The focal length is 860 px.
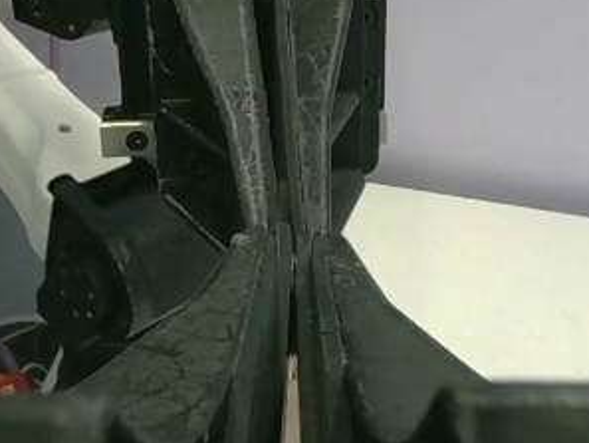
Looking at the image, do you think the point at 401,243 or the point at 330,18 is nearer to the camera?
the point at 330,18

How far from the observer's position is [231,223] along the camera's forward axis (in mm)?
196

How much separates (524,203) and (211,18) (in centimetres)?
60.0

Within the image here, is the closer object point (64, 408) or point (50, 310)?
point (64, 408)

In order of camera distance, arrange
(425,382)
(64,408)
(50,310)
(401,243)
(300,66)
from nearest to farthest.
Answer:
(64,408), (425,382), (300,66), (50,310), (401,243)

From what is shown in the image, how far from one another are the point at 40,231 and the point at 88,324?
0.189ft

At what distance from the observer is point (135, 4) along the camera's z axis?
0.689 feet

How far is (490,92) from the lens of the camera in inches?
26.86

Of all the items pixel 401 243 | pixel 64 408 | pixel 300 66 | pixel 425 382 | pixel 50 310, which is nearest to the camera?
pixel 64 408

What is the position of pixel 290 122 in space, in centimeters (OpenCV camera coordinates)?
(-0.1, -2.0, 17.3)

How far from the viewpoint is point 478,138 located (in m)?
0.708

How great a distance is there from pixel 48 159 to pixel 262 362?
1.140 ft

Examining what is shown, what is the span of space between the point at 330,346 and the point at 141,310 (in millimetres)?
308

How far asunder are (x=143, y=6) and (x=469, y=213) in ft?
1.717

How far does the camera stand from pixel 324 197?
6.56 inches

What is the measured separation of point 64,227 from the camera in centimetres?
40.6

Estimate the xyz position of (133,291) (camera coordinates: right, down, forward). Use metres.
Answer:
(-0.072, 0.030, 0.393)

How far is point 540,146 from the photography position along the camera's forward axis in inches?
27.72

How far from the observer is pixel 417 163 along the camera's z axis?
0.729 metres

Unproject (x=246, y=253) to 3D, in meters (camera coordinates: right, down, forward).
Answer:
(-0.007, 0.005, 0.137)

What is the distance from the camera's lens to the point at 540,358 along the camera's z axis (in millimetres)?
568

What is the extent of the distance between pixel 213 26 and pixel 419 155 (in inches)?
22.16

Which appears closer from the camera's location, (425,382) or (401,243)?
(425,382)
